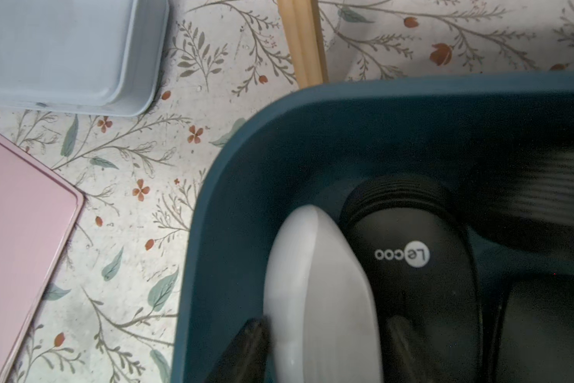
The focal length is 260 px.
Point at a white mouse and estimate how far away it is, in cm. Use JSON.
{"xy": [313, 266], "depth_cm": 8.7}
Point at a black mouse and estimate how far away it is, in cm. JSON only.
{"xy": [412, 285], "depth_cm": 10.1}
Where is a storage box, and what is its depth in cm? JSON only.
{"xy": [230, 209], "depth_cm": 9.8}
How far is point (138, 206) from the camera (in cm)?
18.0
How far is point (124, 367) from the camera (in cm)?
17.1
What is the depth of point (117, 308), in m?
0.177
